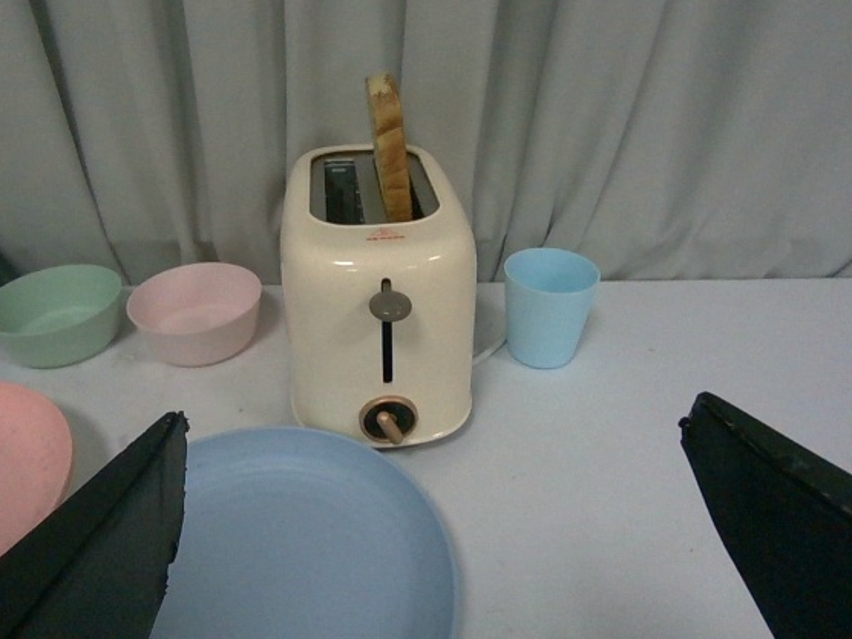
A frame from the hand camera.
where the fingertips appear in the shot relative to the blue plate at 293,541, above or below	above
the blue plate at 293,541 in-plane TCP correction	left 5.1 cm, down 25.6 cm
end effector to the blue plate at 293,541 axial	16.6 cm
